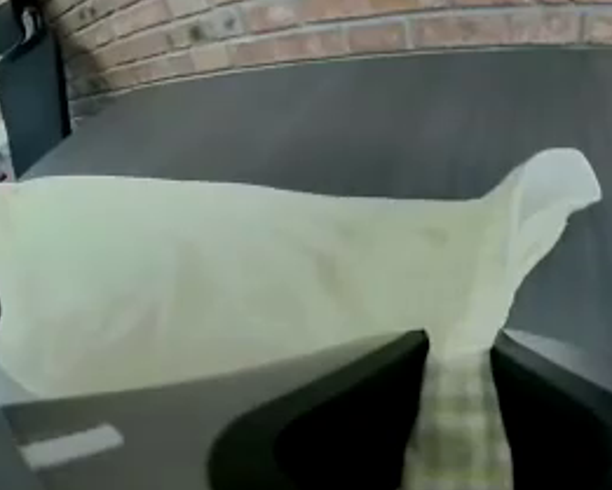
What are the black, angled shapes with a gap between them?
They look like the two fingers of a gripper.

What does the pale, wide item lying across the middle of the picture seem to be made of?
It seems to be made of soft, thin fabric.

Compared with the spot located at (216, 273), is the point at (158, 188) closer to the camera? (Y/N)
N

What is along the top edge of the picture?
A brick wall.

